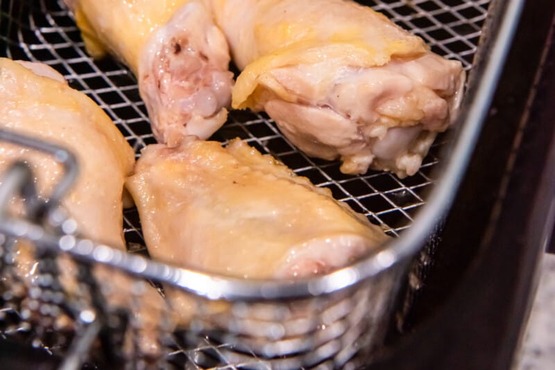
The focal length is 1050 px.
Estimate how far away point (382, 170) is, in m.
0.400
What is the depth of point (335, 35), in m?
0.376
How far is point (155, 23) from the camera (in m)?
0.415
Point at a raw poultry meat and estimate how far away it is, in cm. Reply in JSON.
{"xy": [242, 213], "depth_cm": 34.5}
